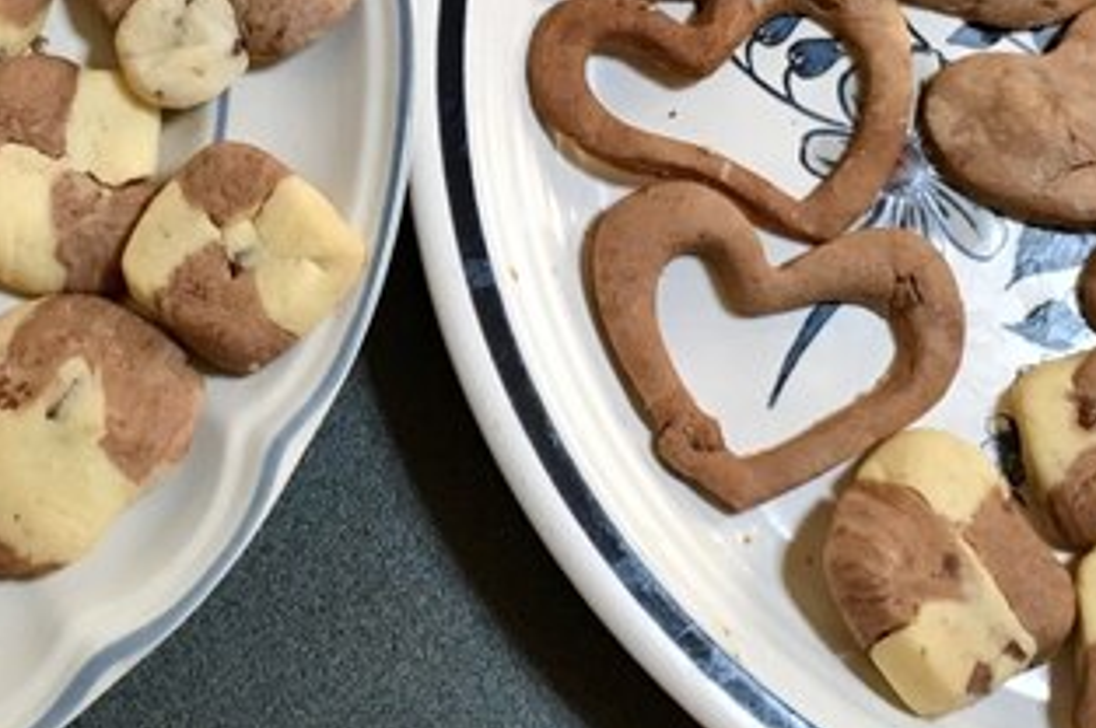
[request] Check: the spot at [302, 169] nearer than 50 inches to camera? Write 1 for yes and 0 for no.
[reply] 1
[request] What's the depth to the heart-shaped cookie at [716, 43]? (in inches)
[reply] 22.3 inches
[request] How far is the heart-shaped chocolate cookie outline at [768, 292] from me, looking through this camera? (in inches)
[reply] 22.2 inches
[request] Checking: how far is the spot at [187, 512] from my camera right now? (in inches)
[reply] 21.6 inches
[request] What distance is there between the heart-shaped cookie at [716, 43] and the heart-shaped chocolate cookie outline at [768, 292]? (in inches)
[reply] 1.7 inches
